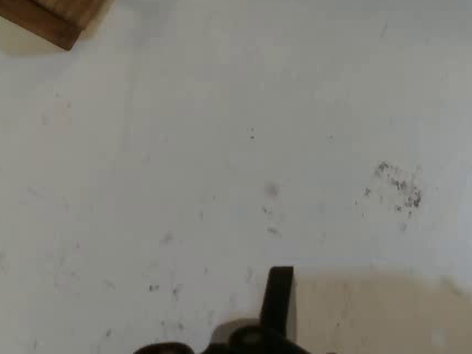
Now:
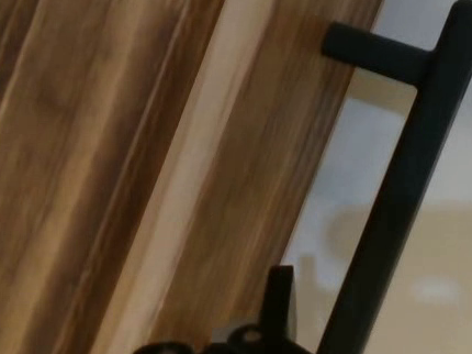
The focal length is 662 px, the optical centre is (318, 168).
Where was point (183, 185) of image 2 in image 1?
out of view
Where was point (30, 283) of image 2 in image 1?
out of view
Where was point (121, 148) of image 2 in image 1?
out of view
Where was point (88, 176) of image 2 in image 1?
out of view
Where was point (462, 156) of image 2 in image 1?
out of view
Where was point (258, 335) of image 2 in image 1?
on the gripper
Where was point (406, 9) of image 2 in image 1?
out of view
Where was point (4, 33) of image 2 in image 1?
out of view
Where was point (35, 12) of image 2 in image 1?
out of view
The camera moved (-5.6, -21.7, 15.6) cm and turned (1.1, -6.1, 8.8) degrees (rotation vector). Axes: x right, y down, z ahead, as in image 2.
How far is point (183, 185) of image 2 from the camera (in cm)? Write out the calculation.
Match in image 1: out of view, so can't triangulate
Estimated depth ≈ 20.4 cm
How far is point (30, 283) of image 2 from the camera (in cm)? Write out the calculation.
Match in image 1: out of view, so can't triangulate
Estimated depth ≈ 19.9 cm
